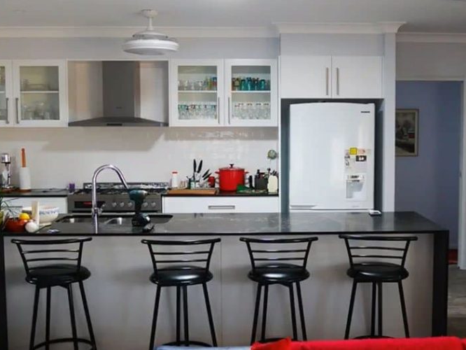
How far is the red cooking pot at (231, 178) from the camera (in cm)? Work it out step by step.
Edge pixels: (216, 173), (246, 173)
True size ≈ 28.3 cm
Apparent size = 246 - 216 = 30 px
Focal length ≈ 550 px
Distance = focal length · true size / apparent size = 550 · 28.3 / 30 = 518.8 cm
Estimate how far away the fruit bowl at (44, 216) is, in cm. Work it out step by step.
Edge pixels: (21, 211), (59, 214)
True size ≈ 25.0 cm
Apparent size = √((59 - 21)² + (214 - 211)²) = 38 px
Distance = focal length · true size / apparent size = 550 · 25.0 / 38 = 361.8 cm
